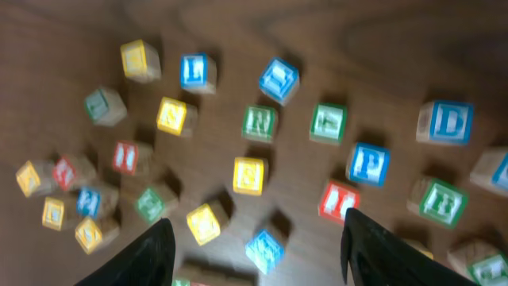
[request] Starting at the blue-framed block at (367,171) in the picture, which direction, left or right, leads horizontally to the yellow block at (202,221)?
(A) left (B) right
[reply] A
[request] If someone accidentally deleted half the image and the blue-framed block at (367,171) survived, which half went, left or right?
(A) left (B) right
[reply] A
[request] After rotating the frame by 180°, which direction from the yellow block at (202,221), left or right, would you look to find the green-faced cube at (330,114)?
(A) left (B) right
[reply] A
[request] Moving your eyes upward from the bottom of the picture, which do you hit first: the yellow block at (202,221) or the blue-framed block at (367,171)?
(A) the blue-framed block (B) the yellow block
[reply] B
